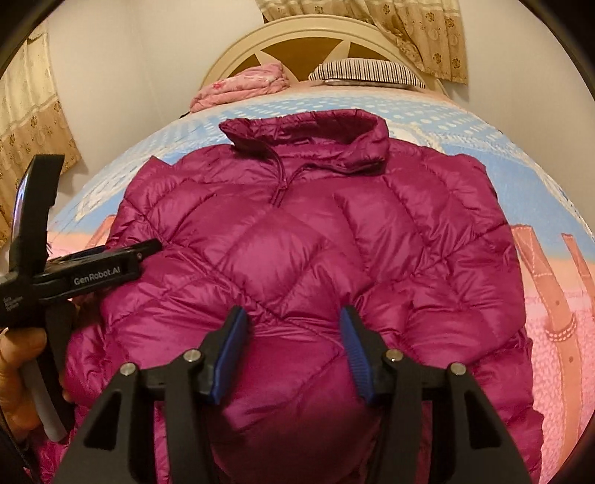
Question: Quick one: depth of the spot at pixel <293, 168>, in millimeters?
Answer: About 247 millimeters from the camera.

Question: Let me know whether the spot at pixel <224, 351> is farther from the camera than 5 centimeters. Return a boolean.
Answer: True

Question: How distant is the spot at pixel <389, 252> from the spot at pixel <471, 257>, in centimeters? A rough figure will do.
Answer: They're about 6 centimeters apart.

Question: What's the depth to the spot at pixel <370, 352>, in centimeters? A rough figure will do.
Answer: I'd say 8 centimeters.

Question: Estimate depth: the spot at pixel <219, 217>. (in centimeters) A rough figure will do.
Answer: The depth is 16 centimeters.

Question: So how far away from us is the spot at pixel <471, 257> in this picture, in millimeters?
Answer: 112 millimeters, roughly.

